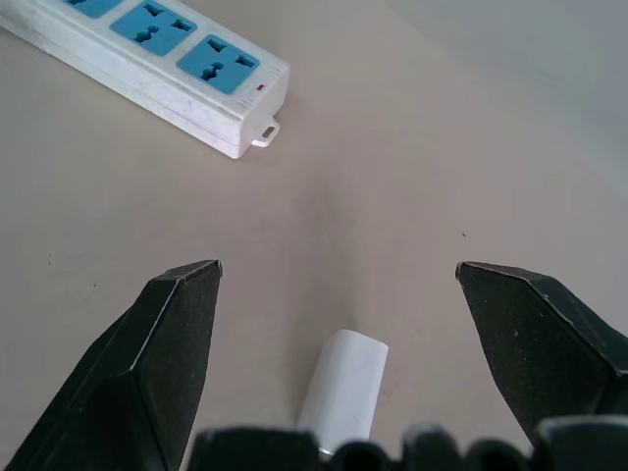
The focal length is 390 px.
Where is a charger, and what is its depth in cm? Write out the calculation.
Location: (343, 388)
Opposite edges: (310, 382), (376, 404)
Apparent size = √((376 - 310)² + (404 - 382)²) = 70 px
Physical size ≈ 3.1 cm
Distance = focal length × physical size / apparent size = 390 × 3.1 / 70 = 17.3 cm
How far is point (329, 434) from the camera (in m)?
0.156
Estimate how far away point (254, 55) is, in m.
0.222
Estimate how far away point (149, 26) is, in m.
0.209
